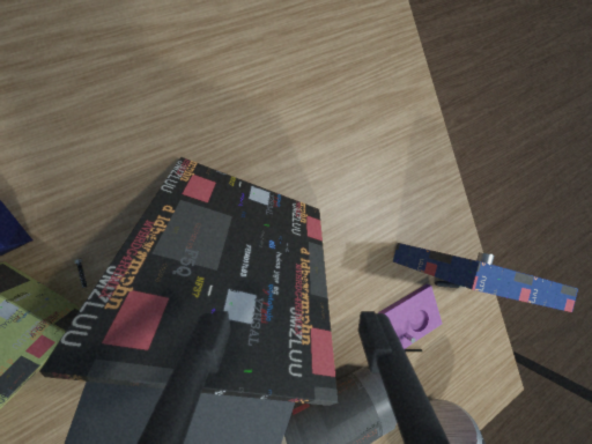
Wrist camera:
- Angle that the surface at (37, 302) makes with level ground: 90 degrees
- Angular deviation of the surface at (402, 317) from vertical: 90 degrees
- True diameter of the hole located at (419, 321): 3.2cm
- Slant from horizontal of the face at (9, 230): 90 degrees
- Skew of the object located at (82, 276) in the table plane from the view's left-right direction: 82 degrees
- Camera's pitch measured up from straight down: 18 degrees
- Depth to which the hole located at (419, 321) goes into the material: 0.7cm
